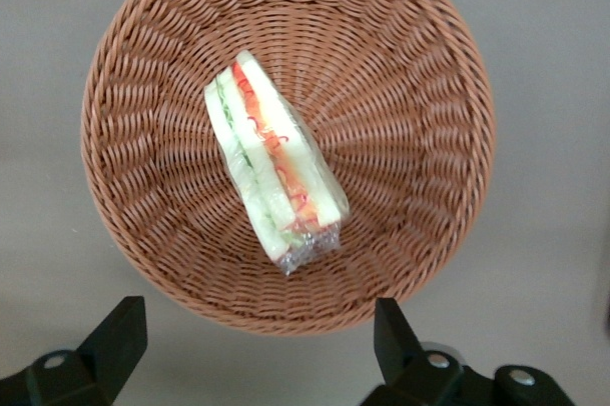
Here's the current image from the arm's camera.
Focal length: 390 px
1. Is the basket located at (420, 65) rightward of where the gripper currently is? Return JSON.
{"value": true}
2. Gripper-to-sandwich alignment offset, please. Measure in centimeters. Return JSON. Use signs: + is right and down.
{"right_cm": 0.0, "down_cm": -4.9}
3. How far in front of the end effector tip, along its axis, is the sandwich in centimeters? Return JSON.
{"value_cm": 7.4}
